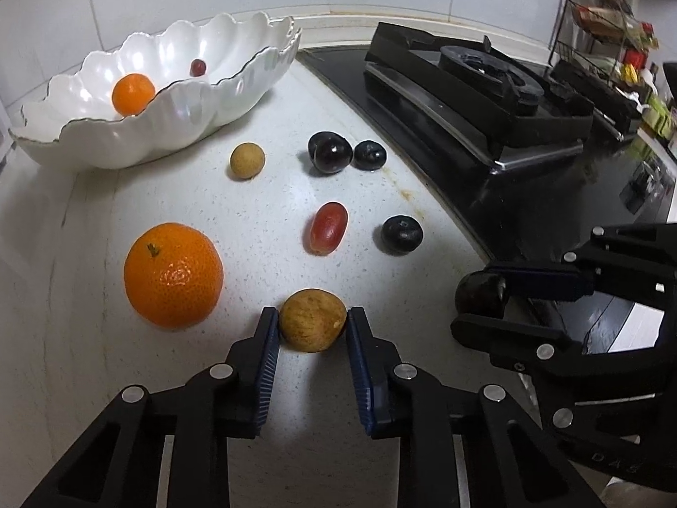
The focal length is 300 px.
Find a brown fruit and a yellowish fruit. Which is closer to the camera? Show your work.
Brown fruit: at (311, 320), depth ≈ 10.8 cm
Yellowish fruit: at (247, 160), depth ≈ 17.6 cm
Depths: 10.8 < 17.6
Answer: brown fruit
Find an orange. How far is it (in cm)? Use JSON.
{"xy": [174, 272], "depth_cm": 10.8}
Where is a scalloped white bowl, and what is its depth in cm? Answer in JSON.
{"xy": [74, 130], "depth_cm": 11.7}
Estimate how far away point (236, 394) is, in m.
0.073
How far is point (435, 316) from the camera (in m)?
0.131
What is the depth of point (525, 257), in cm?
14.3
